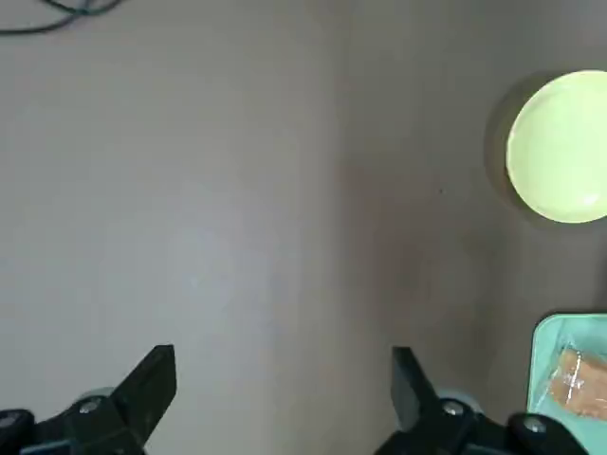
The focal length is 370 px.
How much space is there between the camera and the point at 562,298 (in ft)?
1.655

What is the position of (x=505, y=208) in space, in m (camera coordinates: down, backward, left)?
(-0.033, -0.485, -0.266)

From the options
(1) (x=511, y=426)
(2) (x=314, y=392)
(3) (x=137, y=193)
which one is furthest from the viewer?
(2) (x=314, y=392)

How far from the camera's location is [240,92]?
1.522 feet

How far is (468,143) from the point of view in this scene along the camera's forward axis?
0.473 metres

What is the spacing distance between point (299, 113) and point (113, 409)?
42.3cm

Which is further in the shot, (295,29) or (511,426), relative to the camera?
(295,29)

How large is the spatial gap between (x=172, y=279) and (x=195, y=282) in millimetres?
33

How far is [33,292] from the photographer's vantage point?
503 mm

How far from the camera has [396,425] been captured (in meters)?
0.532

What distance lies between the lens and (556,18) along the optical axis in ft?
1.476

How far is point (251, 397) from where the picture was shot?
526 millimetres

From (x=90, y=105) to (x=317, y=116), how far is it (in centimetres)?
29.0

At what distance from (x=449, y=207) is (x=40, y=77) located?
1.805 feet

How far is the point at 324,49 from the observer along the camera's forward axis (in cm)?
45.6

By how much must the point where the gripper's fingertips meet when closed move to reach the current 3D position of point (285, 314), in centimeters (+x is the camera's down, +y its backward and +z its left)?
(6.2, -35.1, 1.9)

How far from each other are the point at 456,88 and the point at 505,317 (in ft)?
1.036

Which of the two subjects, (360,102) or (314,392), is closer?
(360,102)

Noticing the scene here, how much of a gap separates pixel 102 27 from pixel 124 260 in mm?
295

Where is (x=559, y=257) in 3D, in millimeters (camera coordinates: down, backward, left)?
(33, -495, -345)

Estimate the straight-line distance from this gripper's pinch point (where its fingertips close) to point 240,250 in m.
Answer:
0.348

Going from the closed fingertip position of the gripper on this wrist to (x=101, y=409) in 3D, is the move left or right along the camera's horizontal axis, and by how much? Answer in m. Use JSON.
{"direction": "left", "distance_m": 0.045}

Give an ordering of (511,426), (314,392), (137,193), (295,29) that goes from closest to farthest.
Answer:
(511,426), (295,29), (137,193), (314,392)

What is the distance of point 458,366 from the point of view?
519mm

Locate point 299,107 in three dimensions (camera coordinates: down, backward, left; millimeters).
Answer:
(-159, -466, 7)

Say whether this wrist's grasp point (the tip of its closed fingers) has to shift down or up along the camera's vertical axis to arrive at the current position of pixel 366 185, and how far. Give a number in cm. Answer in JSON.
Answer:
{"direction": "up", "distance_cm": 11.3}
